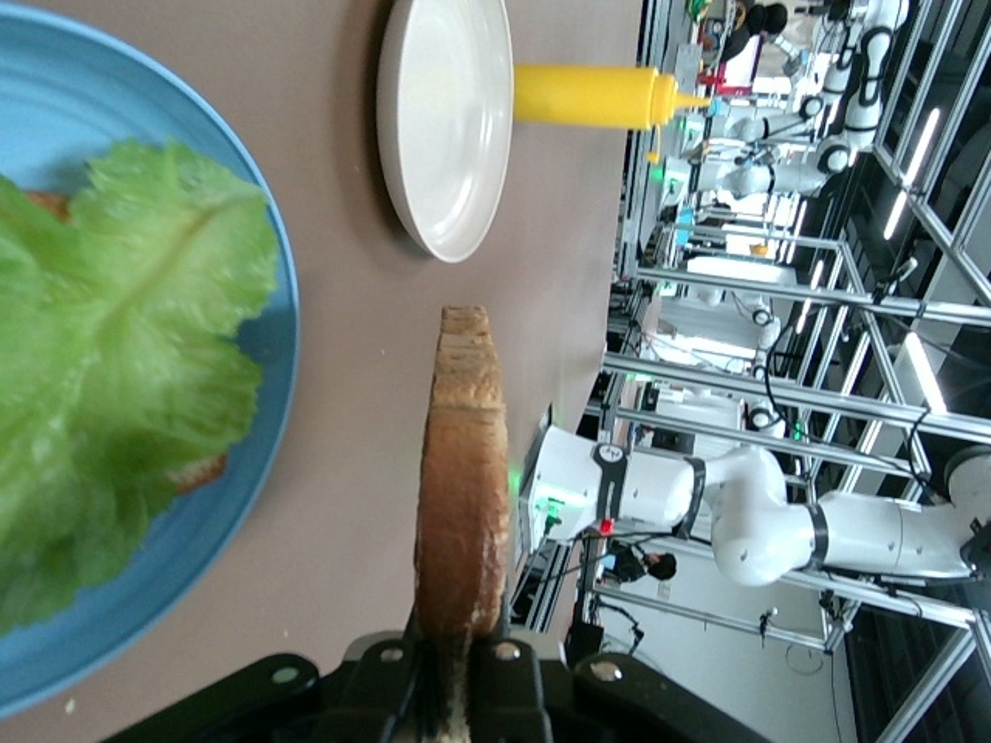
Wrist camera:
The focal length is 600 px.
Toward the bread slice @ (462, 517), how far does the blue plate @ (78, 92) need to go in each camera direction: left/right, up/down, forward/back? (Unit: m)
Answer: right by 0.119 metres, down by 0.110 metres, back by 0.071 metres
Is the gripper opening of 0.03 metres wide enough to fit around the bread slice?
Answer: yes
